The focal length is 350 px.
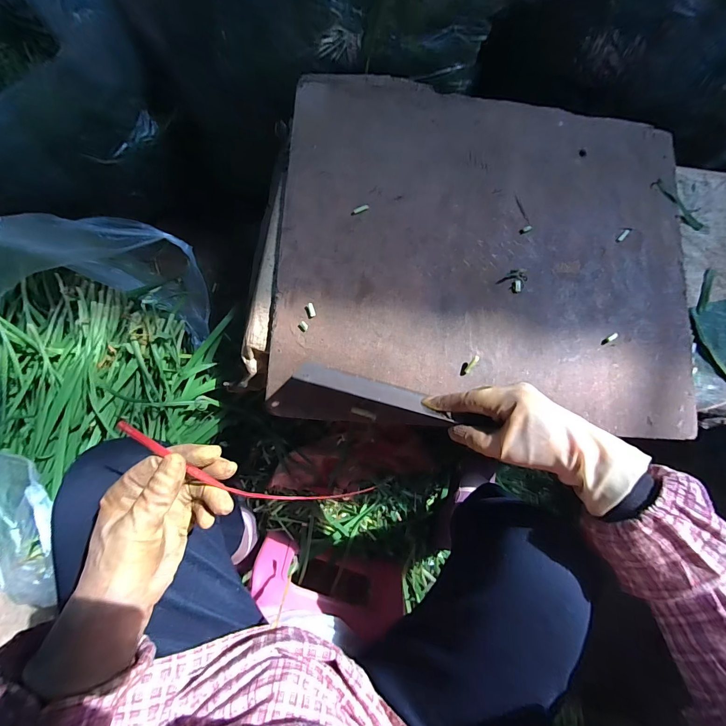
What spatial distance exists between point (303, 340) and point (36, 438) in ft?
1.518

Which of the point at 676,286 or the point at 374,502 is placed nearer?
the point at 676,286

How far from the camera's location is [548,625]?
297 mm

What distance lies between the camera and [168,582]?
11.28 inches

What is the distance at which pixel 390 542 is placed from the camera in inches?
26.82

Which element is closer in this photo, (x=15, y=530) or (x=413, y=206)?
(x=413, y=206)

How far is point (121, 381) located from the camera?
0.505 m

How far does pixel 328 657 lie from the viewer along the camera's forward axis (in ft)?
1.100

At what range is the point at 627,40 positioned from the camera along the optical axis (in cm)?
51.5

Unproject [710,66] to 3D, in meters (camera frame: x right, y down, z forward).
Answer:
(0.512, -0.437, 0.513)

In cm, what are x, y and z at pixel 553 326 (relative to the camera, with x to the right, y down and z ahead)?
(23.9, -4.5, 43.6)

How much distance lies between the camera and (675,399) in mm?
426

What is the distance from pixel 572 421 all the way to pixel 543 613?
0.167m

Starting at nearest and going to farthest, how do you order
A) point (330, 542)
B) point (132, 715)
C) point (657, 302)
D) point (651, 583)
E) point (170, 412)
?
point (651, 583)
point (132, 715)
point (657, 302)
point (170, 412)
point (330, 542)

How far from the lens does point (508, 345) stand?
0.432 metres

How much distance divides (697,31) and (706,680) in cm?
76.5

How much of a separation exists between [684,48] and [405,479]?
0.806 metres

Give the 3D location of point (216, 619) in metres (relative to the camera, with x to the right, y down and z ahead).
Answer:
(-0.155, 0.271, 0.368)

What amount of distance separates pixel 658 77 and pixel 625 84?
0.042m

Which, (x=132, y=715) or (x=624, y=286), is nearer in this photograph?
(x=132, y=715)

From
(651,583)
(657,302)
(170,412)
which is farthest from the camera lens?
(170,412)

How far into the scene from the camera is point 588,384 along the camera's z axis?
1.396ft

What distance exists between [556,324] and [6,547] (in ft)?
2.727
